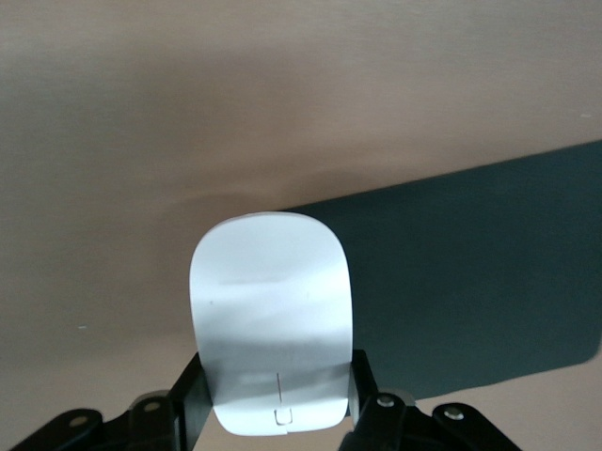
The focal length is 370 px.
* **depth to the spot at pixel (x=453, y=133):** 174 mm
* **the spot at pixel (x=172, y=408) depth (from camera):** 114 mm
* **the white oval mouse depth value:** 137 mm
